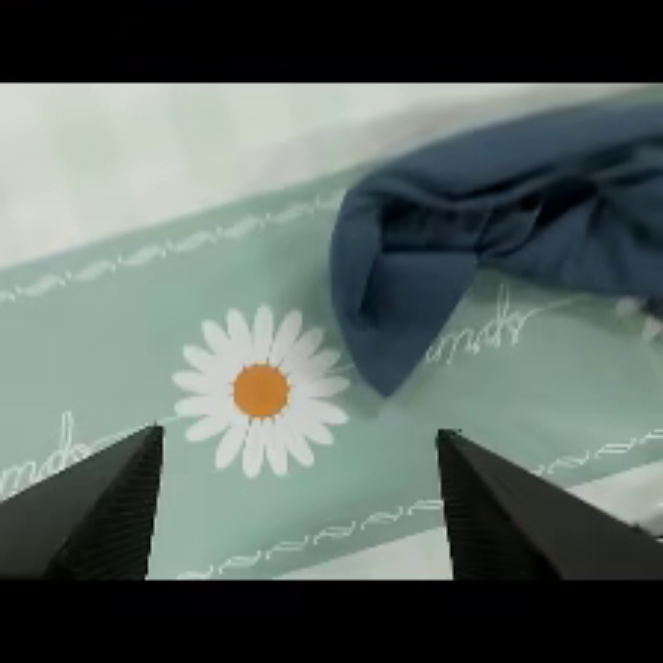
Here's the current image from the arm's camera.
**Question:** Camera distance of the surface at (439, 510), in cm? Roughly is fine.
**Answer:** 50 centimeters

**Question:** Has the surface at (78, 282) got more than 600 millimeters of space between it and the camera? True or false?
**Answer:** false

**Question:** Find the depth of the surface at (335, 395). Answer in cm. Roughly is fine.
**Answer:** 49 centimeters

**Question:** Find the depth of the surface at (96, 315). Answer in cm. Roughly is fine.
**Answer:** 47 centimeters

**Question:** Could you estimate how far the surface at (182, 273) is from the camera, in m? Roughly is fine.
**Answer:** 0.48 meters

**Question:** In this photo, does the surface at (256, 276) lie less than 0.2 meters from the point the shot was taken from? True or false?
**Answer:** false

